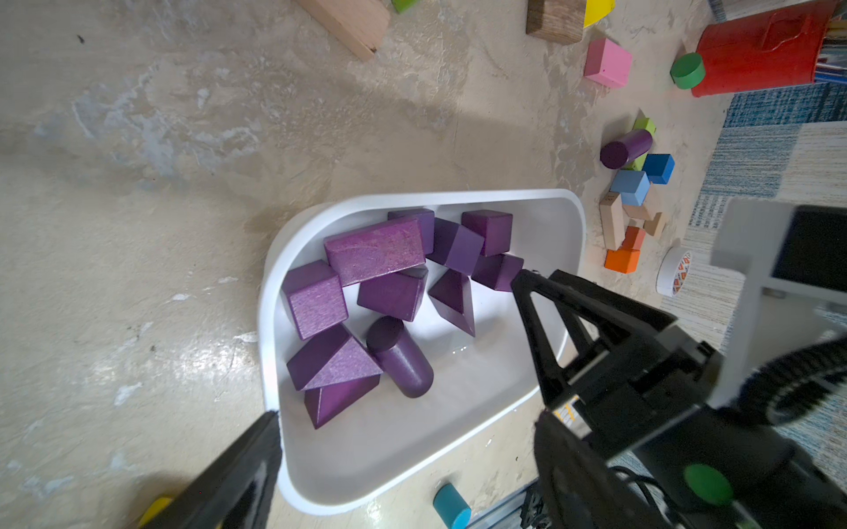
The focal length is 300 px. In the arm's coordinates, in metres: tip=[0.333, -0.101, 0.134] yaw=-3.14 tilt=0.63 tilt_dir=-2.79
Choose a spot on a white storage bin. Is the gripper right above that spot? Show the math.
White storage bin: at (331, 483)
Where the gripper would land: (320, 317)
Offset right in the image ≈ -0.007 m, ignoring height (the point only appears right of the landing spot because of the viewpoint)
Offset up in the image ≈ -0.088 m
Image right, in the arm's axes = (cos(yaw), sin(yaw)) = (cos(-3.14), sin(-3.14)) = (-1.000, -0.002)
Image up, in the arm's axes = (-sin(yaw), cos(yaw)) = (0.002, -1.000)
Move = offset right × image right + offset up × image up = -0.007 × (-1.000, -0.002) + (-0.088) × (0.002, -1.000) = (0.007, 0.088) m
Goal = tip + move = (0.333, -0.101) + (0.007, 0.088) = (0.340, -0.013) m
Distance to move = √(0.007² + 0.088²) = 0.088 m
Lined up (within 0.02 m)? 0.088 ≥ 0.02, so no
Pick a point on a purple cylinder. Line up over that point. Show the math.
Purple cylinder: at (398, 355)
Where the gripper would land: (320, 317)
Offset right in the image ≈ 0.051 m
Offset up in the image ≈ -0.040 m
Image right, in the arm's axes = (cos(yaw), sin(yaw)) = (cos(-3.14), sin(-3.14)) = (-1.000, -0.002)
Image up, in the arm's axes = (-sin(yaw), cos(yaw)) = (0.002, -1.000)
Move = offset right × image right + offset up × image up = 0.051 × (-1.000, -0.002) + (-0.040) × (0.002, -1.000) = (-0.051, 0.040) m
Goal = tip + move = (0.333, -0.101) + (-0.051, 0.040) = (0.282, -0.061) m
Distance to move = √((-0.051)² + 0.040²) = 0.065 m
Lined up before the move (within 0.02 m)? 0.065 ≥ 0.02, so no
